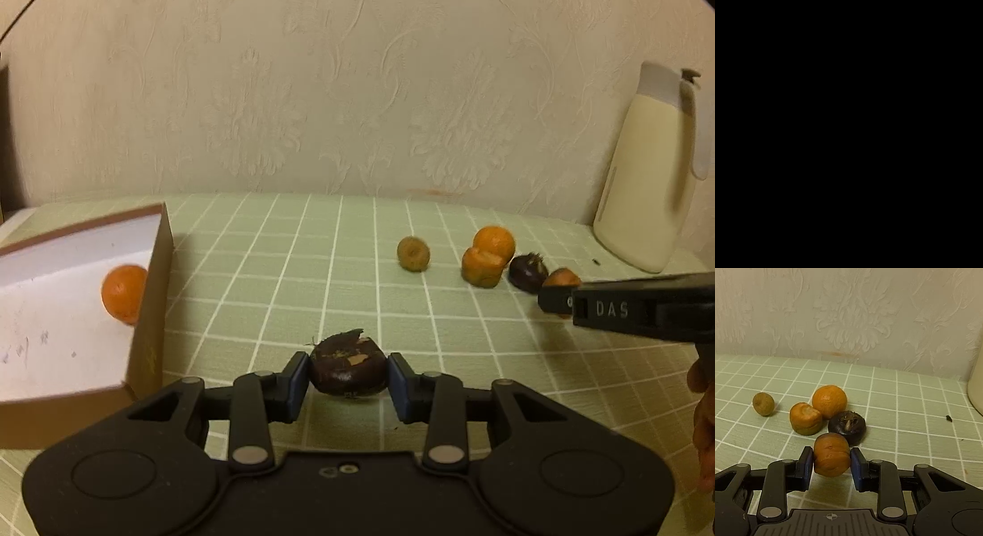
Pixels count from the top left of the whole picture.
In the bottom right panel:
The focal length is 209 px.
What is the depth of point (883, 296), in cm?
29.5
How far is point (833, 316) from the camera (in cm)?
33.5
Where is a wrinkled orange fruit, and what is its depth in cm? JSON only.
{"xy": [831, 458], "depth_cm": 12.8}
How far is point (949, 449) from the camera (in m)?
0.20
